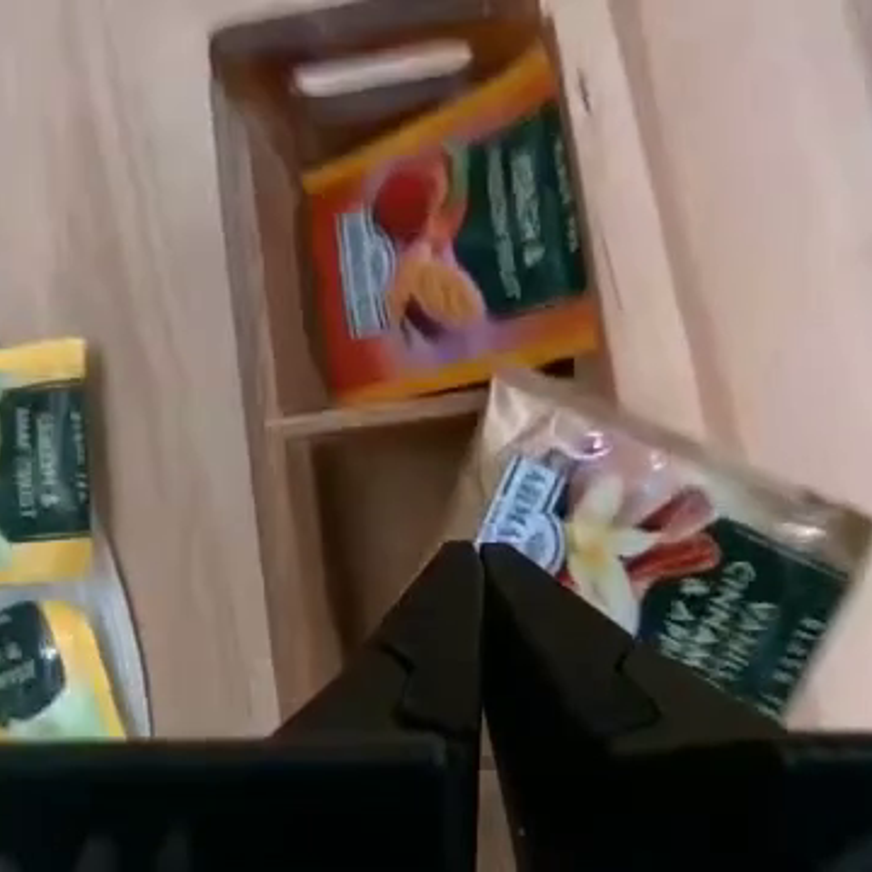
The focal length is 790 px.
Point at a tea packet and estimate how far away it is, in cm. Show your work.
Location: (708, 553)
Opposite edges: (480, 431), (829, 621)
Size in pixels = √((829 − 480)² + (621 − 431)²) = 397 px
Actual size ≈ 7.2 cm
Distance from the camera = focal length × actual size ÷ size in pixels = 790 × 7.2 ÷ 397 = 14.3 cm
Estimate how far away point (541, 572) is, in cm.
9.3
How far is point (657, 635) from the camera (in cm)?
14.5
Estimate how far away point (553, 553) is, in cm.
15.1
